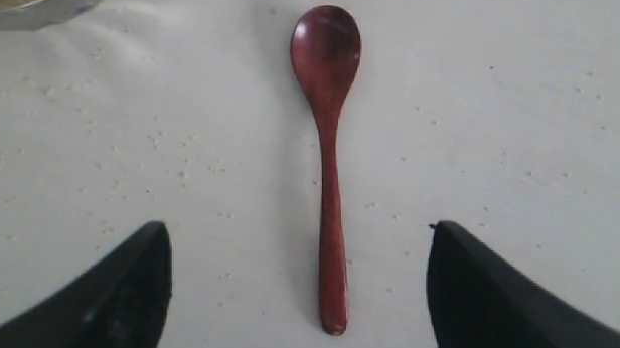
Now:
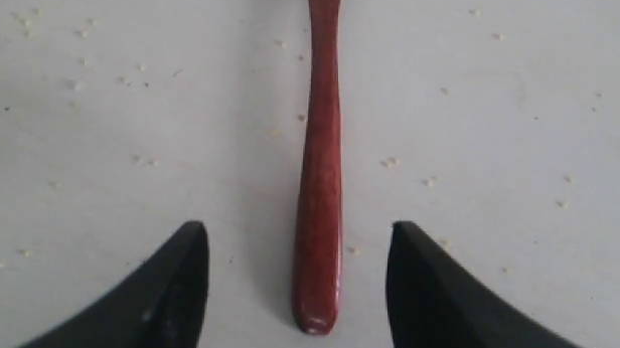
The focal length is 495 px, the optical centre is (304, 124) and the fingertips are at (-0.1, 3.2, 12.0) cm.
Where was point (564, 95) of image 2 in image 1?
[481, 155]
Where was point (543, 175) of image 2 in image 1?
[469, 207]
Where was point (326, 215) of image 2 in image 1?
[335, 246]
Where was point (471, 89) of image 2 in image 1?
[421, 157]
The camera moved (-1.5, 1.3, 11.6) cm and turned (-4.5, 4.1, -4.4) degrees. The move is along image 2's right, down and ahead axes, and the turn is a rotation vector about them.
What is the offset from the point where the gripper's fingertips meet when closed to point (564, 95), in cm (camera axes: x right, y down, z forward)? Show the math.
Match in image 1: (481, 155)
Lens distortion: small
Corrected for the turn = (481, 155) rotated by (4.5, -4.1, 4.4) degrees = (440, 128)
Shift in x = 440 - 564 = -124 px
Pixels from centre = 440 - 304 = 136 px
Depth = (focal length * move right - pixels from centre * move ahead) / shift = (495 * (-1.5) - 136 * 11.6) / (-124) = (-742.5 - 1577.6) / (-124) = -2320.1 / (-124) = 18.7 cm
Right of the camera = (x - centre x) * depth / focal length = (564 - 304) * 18.7 / 495 = 9.8 cm
Down from the camera = (y - centre y) * depth / focal length = (95 - 124) * 18.7 / 495 = -1.1 cm
Offset = (right, down, depth) - fingertips = (9.8, -1.1, 18.7) - (-0.1, 3.2, 12.0) = (9.9, -4.3, 6.7) cm
Between the fingers? no
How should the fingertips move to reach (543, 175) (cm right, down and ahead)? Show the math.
Match in image 1: (469, 207)
Lens distortion: small
Corrected for the turn = (469, 207) rotated by (4.5, -4.1, 4.4) degrees = (424, 177)
Shift in x = 424 - 543 = -119 px
Pixels from centre = 424 - 304 = 120 px
Depth = (focal length * move right - pixels from centre * move ahead) / shift = (495 * (-1.5) - 120 * 11.6) / (-119) = (-742.5 - 1392) / (-119) = -2134.5 / (-119) = 17.9 cm
Right of the camera = (x - centre x) * depth / focal length = (543 - 304) * 17.9 / 495 = 8.6 cm
Down from the camera = (y - centre y) * depth / focal length = (175 - 124) * 17.9 / 495 = 1.8 cm
Offset = (right, down, depth) - fingertips = (8.6, 1.8, 17.9) - (-0.1, 3.2, 12.0) = (8.7, -1.4, 5.9) cm
Between the fingers? no
